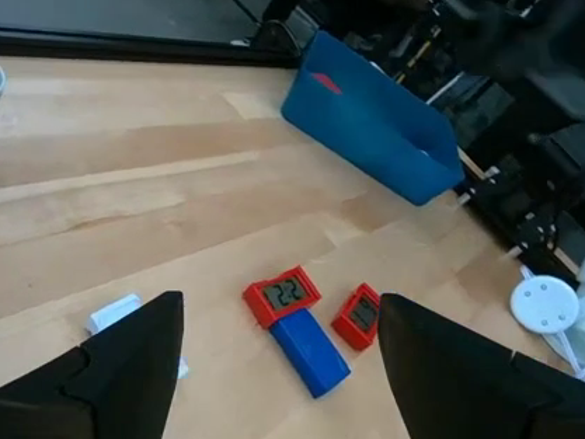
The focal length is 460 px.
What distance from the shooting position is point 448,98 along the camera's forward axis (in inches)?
45.12

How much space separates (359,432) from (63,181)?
29.6 centimetres

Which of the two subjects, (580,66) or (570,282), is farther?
(570,282)

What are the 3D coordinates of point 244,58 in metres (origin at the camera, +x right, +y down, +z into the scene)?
(-0.069, -0.226, 0.638)

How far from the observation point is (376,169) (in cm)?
62.6

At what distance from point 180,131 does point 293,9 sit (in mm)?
2559

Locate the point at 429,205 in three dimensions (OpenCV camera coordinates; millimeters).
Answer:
(195, -20, 686)

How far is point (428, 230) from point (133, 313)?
0.581 m

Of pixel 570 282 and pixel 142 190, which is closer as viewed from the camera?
pixel 142 190

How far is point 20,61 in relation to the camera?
0.388 m

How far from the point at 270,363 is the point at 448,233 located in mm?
402

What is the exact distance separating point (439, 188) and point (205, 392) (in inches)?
17.63

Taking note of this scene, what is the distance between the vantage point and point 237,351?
328 mm

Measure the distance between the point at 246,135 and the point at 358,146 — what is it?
0.529 ft

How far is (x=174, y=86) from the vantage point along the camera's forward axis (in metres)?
0.504

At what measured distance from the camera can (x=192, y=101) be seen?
50.4 centimetres

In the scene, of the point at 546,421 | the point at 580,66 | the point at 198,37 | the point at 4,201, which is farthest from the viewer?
the point at 198,37

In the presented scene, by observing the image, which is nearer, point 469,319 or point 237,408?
point 237,408

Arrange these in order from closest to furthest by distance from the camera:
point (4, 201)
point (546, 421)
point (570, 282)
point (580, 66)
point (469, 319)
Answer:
point (546, 421)
point (4, 201)
point (580, 66)
point (469, 319)
point (570, 282)

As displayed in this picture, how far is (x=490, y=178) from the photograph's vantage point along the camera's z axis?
2.663 ft

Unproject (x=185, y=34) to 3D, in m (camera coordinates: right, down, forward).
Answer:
(-0.597, -1.029, 2.491)

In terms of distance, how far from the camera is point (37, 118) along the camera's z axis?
35.5cm

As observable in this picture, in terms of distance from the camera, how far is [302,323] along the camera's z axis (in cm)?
36.0
